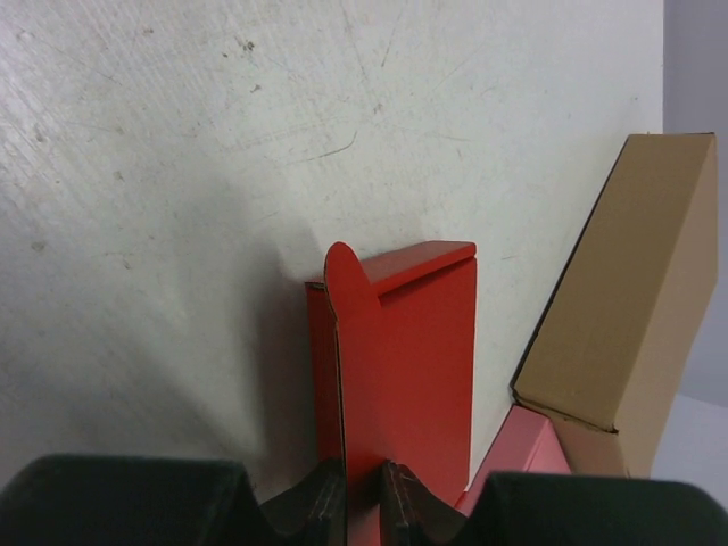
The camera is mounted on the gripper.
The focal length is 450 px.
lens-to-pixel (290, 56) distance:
14 centimeters
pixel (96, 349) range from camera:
11 centimeters
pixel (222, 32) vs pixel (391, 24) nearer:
pixel (222, 32)
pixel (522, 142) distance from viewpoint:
27 centimeters
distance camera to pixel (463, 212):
23 centimeters
